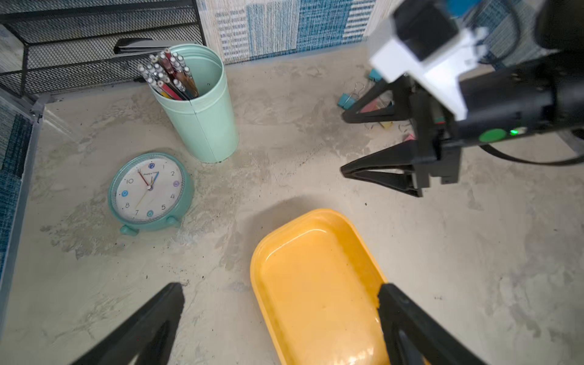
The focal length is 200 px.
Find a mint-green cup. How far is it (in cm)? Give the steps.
Pixel: (201, 118)
Edges: (164, 110), (230, 97)
Apparent size = sqrt((230 - 164)^2 + (110 - 97)^2) = 67 px
Physical size ≈ 9.2 cm
Depth = focal length * physical size / apparent size = 200 * 9.2 / 67 = 27.5 cm
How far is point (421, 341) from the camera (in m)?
0.069
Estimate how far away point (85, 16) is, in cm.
34.4
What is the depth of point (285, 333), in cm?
30.0
